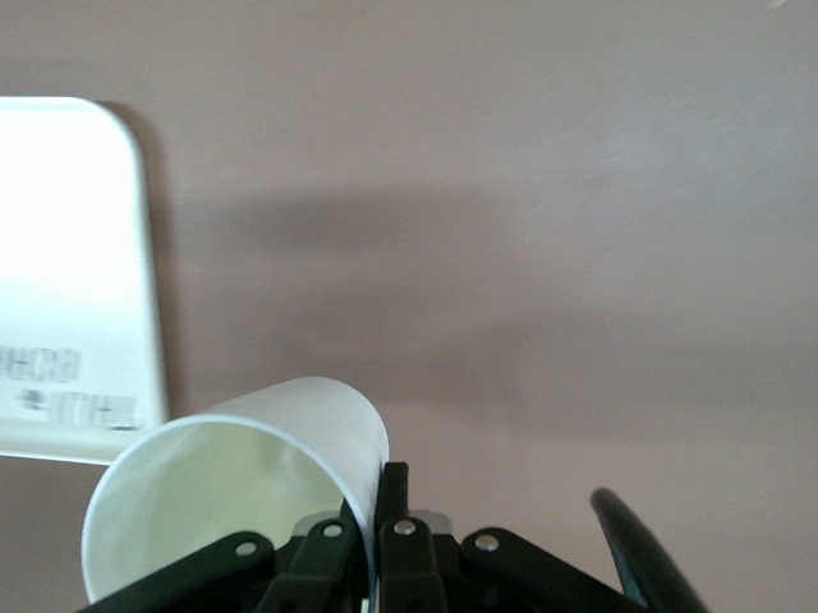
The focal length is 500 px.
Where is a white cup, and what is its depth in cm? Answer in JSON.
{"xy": [274, 456], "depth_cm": 19.9}
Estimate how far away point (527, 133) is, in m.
0.250
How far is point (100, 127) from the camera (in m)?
0.271
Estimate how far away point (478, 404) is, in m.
0.285
